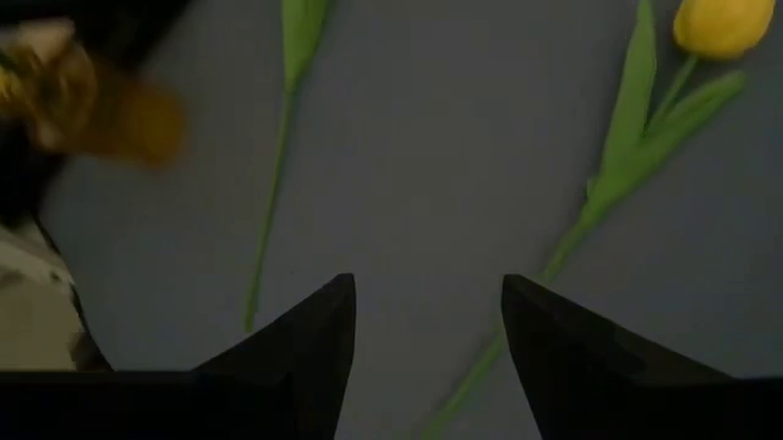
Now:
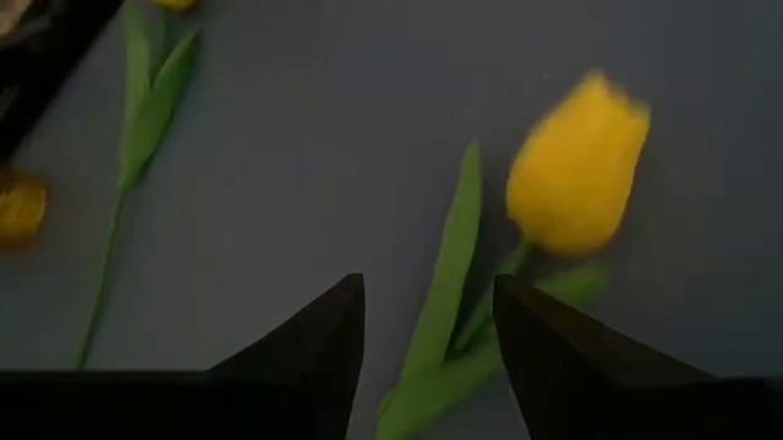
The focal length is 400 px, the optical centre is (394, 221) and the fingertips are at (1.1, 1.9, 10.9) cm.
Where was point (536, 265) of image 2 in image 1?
[701, 72]
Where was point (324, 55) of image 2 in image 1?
out of view
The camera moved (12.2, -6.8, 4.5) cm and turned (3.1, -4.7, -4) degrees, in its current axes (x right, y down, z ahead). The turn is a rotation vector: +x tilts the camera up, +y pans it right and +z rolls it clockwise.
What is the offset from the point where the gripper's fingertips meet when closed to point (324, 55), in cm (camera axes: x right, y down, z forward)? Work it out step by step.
Same point in image 1: out of view, so can't triangulate
Depth ≈ 19.4 cm
Right of the camera = (x - centre x) × depth / focal length = (324 - 394) × 19.4 / 400 = -3.4 cm
Down from the camera = (y - centre y) × depth / focal length = (55 - 221) × 19.4 / 400 = -8.1 cm
From the fingertips = (right, down, depth) - fingertips = (-3.4, -8.1, 19.4) - (1.1, 1.9, 10.9) = (-4.5, -10.0, 8.5) cm
Between the fingers? no
